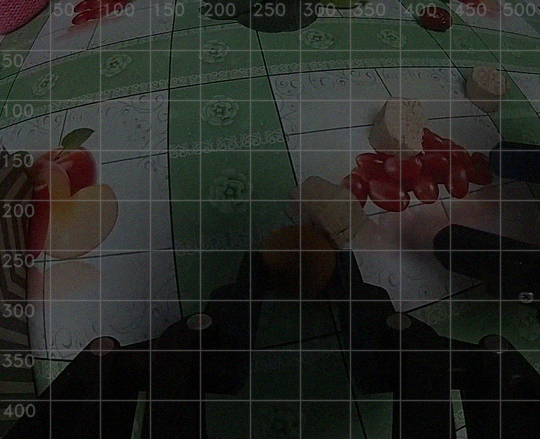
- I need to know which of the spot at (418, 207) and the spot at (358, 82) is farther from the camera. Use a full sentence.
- Comparing how far the spot at (418, 207) and the spot at (358, 82) are from the camera, the farther is the spot at (358, 82).
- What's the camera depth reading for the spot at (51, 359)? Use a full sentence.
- From the lens, the spot at (51, 359) is about 11.1 centimetres away.
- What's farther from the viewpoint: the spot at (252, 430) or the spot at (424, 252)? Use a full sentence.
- Comparing the spot at (424, 252) and the spot at (252, 430), the more distant object is the spot at (424, 252).
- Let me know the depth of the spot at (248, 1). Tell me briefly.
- The spot at (248, 1) sits 18.9 centimetres from the camera.
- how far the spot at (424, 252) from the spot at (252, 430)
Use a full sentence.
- Measured in 3D, the distance from the spot at (424, 252) to the spot at (252, 430) is 10.4 centimetres.
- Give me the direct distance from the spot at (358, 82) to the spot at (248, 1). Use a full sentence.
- Going straight from the spot at (358, 82) to the spot at (248, 1) covers 9.9 centimetres.
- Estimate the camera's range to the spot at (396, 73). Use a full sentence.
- Along the camera's viewing axis, the spot at (396, 73) is 18.0 centimetres out.
